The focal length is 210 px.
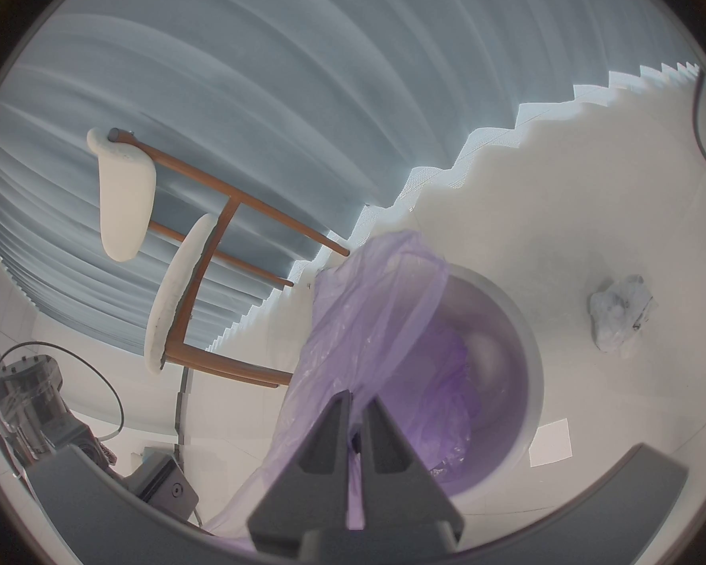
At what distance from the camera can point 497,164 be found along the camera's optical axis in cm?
42.7

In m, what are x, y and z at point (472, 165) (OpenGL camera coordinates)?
(0.333, 0.329, -0.481)

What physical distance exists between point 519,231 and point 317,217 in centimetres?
52.4

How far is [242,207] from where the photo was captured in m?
0.582

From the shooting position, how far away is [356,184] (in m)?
0.557

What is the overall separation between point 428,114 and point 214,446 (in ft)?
6.568

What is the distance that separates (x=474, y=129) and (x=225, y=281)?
1.072 meters

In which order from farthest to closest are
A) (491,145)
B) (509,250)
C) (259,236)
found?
(259,236) → (491,145) → (509,250)

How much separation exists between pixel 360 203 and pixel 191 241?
0.506 meters

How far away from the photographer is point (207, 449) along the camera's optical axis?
1118mm

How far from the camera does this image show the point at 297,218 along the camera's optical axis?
605 mm

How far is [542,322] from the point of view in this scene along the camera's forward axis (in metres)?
0.265

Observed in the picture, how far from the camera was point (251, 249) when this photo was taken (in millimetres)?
742

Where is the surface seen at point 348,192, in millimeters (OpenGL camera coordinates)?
(-14, 284, -621)

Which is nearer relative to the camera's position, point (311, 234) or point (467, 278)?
point (467, 278)

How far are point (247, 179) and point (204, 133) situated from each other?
0.162 metres

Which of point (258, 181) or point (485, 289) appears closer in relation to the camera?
point (485, 289)

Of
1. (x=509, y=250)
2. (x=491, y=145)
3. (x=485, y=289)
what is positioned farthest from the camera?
(x=491, y=145)

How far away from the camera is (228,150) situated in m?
0.399

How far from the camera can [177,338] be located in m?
0.269

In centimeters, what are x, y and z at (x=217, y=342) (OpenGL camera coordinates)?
(-115.2, -49.8, -151.3)

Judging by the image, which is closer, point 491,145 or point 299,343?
point 491,145

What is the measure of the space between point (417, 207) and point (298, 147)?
37.3cm
